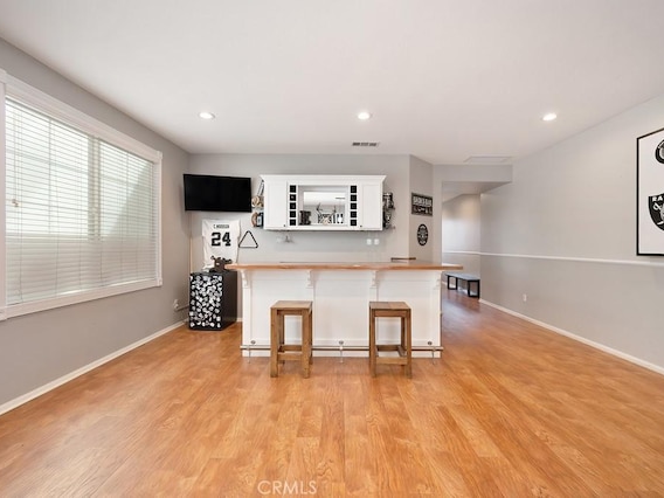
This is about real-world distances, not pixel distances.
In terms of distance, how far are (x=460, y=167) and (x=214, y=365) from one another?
5073mm

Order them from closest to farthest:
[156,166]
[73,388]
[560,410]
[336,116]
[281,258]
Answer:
[560,410] → [73,388] → [336,116] → [156,166] → [281,258]

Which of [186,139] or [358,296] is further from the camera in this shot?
[186,139]

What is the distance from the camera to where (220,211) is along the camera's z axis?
15.7 ft

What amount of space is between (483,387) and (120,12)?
12.5 feet

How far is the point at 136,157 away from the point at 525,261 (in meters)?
5.91

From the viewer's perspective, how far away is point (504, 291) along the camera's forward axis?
17.9 ft

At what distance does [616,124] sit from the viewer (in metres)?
3.30

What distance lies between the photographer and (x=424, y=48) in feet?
7.23

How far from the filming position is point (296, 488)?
1.46 meters

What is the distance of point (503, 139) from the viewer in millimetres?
4134

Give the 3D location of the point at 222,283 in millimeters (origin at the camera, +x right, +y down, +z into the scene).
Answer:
(-1581, 506, 4375)

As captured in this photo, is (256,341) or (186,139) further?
(186,139)

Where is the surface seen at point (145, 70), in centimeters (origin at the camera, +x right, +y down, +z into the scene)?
(-158, -151, 258)

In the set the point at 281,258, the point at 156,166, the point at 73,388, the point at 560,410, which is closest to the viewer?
the point at 560,410

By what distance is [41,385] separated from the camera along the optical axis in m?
2.48

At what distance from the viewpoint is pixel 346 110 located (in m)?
3.27

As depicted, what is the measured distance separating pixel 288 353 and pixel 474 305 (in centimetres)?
456

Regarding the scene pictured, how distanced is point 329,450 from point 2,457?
5.97ft

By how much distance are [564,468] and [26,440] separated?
123 inches

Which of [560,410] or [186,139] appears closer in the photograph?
[560,410]

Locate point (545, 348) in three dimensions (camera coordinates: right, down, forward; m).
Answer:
(2.53, 1.19, 3.44)

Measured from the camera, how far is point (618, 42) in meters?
2.09
